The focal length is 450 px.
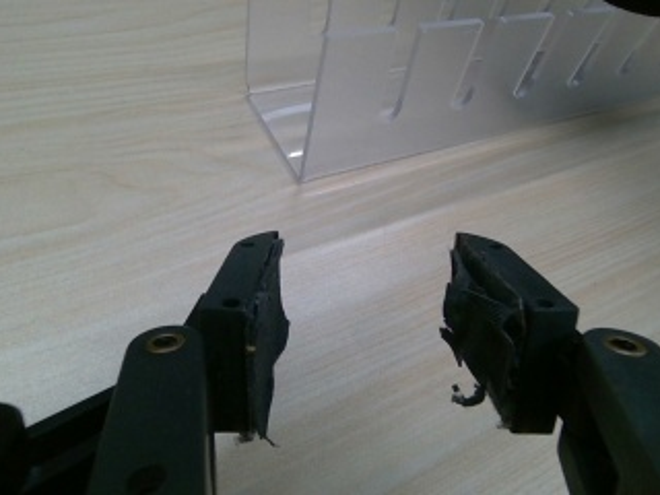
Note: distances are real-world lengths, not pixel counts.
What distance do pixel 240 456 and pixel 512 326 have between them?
9.0 cm

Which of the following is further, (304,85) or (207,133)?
(304,85)

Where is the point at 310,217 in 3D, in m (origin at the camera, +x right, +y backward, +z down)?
(-0.008, -0.187, -0.012)

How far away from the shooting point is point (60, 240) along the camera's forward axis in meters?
0.160

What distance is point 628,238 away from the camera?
214 millimetres

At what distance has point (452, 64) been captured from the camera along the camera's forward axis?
0.174 m

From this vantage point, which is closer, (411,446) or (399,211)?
(411,446)

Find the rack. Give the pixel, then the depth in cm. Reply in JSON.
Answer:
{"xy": [471, 85], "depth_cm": 19.1}

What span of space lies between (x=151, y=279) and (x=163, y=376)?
0.335 feet

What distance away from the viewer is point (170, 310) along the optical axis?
152mm

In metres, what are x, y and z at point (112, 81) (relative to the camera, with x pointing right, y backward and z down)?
(-0.105, -0.215, -0.080)

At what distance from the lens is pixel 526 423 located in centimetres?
8.0

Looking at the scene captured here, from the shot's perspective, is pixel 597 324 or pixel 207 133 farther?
pixel 207 133

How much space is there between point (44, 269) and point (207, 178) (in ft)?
0.228

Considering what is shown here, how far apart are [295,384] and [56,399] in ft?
0.230

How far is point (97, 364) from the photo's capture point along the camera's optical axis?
137 mm

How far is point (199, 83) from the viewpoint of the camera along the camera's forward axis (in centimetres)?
22.6

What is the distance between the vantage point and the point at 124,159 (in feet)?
0.615
